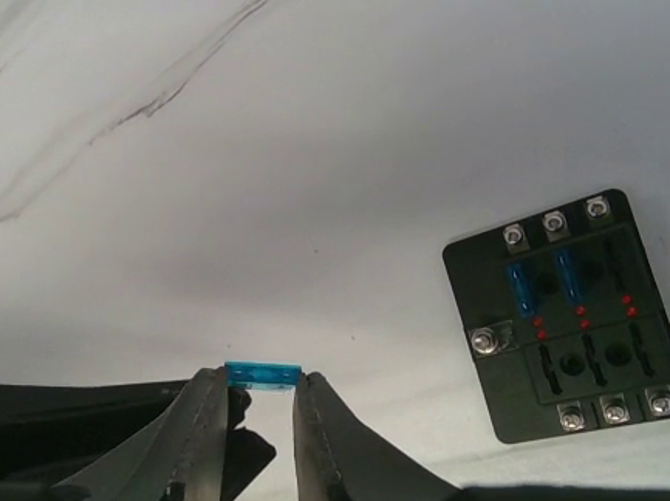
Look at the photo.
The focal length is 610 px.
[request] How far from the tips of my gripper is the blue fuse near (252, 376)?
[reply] ~0.3 cm
